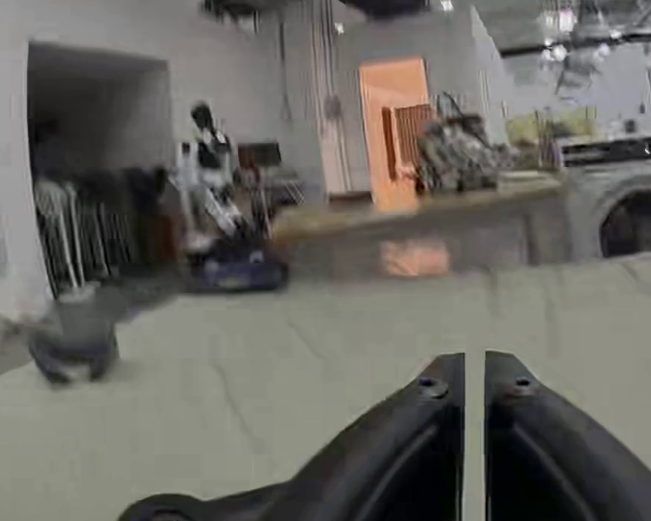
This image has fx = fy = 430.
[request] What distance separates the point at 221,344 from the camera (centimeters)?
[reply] I'd say 80.6 cm.
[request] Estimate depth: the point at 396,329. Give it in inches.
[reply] 30.1 in from the camera.
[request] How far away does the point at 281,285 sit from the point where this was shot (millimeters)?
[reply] That's 1126 mm.
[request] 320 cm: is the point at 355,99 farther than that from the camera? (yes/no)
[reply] Yes
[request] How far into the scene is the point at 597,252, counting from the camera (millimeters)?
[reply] Around 1331 mm.
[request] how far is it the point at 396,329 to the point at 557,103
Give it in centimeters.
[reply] I get 742.4 cm.
